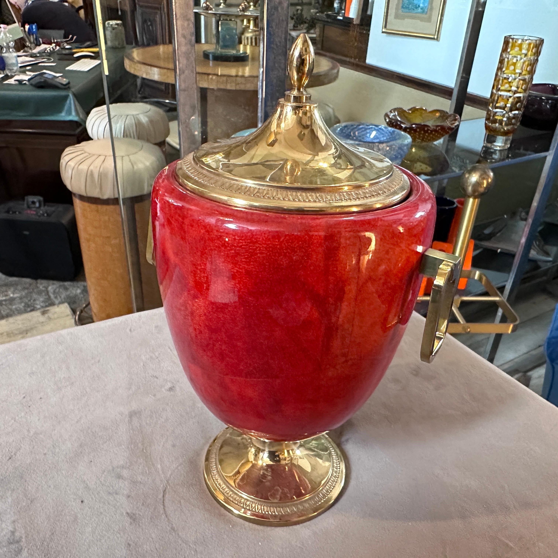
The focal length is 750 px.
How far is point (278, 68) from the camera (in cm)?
154.8
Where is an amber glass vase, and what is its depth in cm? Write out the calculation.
Position in the image: (511, 89)
Opposite edges: (493, 148), (525, 36)
Apparent size = √((525 - 493)² + (148 - 36)²) = 116 px
True size ≈ 30.1 cm
Distance from the camera = focal length · true size / apparent size = 750 · 30.1 / 116 = 194.6 cm
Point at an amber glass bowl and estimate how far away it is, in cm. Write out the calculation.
Position in the image: (422, 122)
Opposite edges: (384, 119), (459, 125)
Apparent size = √((459 - 384)² + (125 - 119)²) = 75 px
True size ≈ 19.0 cm
Distance from the camera = focal length · true size / apparent size = 750 · 19.0 / 75 = 190.0 cm
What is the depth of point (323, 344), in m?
1.075
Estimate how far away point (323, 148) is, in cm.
109.6
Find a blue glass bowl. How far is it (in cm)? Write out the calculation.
Position in the image: (375, 139)
Opposite edges: (332, 127), (409, 148)
Apparent size = √((409 - 332)² + (148 - 127)²) = 80 px
True size ≈ 18.3 cm
Distance from the camera = focal length · true size / apparent size = 750 · 18.3 / 80 = 171.6 cm
